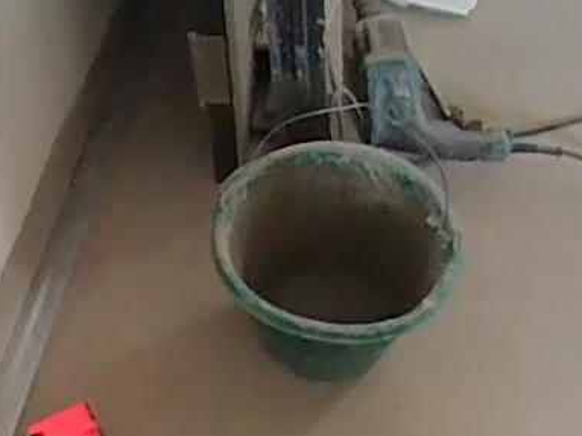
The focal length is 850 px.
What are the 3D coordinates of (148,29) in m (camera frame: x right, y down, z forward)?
(-0.220, -0.290, 1.295)

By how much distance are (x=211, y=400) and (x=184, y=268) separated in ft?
0.663

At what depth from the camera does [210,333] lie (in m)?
1.054

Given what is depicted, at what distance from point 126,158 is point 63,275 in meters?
0.237

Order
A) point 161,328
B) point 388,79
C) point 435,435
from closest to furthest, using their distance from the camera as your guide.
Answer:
point 435,435 → point 161,328 → point 388,79

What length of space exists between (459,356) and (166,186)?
0.479 meters

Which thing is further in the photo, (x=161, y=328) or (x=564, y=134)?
(x=564, y=134)

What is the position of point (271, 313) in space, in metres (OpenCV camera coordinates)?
(-0.020, 0.095, 0.844)

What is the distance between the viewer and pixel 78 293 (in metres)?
1.068

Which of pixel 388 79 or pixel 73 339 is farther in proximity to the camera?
pixel 388 79

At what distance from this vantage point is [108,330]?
3.411ft

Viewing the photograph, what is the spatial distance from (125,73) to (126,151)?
133 millimetres

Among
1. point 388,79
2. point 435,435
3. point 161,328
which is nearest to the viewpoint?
point 435,435

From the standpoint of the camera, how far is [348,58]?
1.337 metres

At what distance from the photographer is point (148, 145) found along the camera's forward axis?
1278mm

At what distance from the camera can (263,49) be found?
1.148 metres

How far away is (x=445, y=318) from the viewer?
1.044 m

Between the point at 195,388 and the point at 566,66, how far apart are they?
1046mm

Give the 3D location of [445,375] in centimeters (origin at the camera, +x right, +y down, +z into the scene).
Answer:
(18.1, 18.4, 99.2)

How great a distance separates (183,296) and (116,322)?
3.67 inches

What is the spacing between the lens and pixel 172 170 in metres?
1.248

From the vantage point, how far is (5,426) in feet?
3.020
